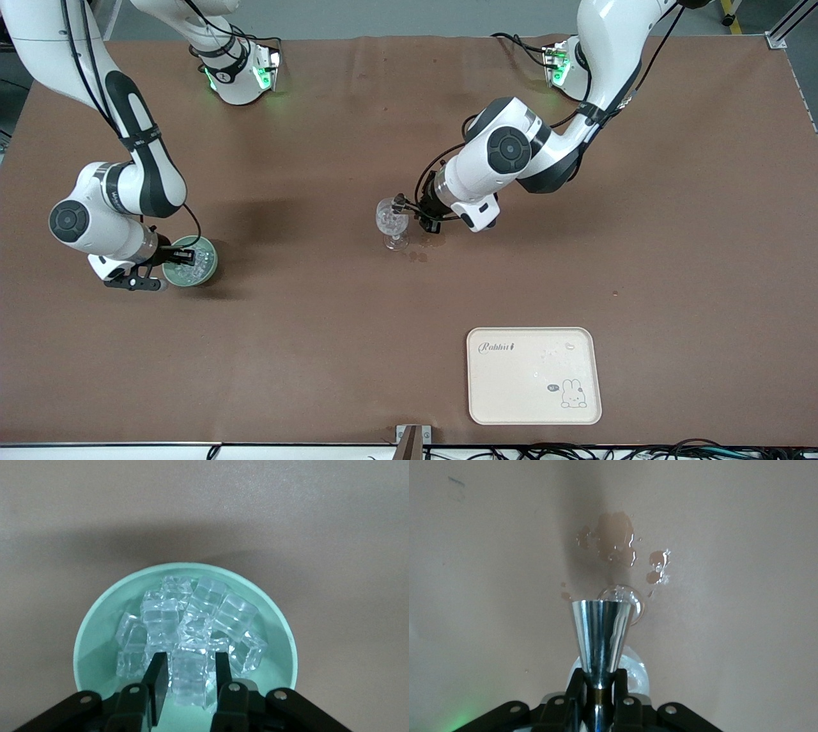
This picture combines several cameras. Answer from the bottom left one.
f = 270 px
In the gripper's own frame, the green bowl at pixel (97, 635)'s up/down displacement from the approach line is 1.6 cm up.
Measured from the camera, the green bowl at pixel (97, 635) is 17.2 cm away.
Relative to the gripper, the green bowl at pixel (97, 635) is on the left.
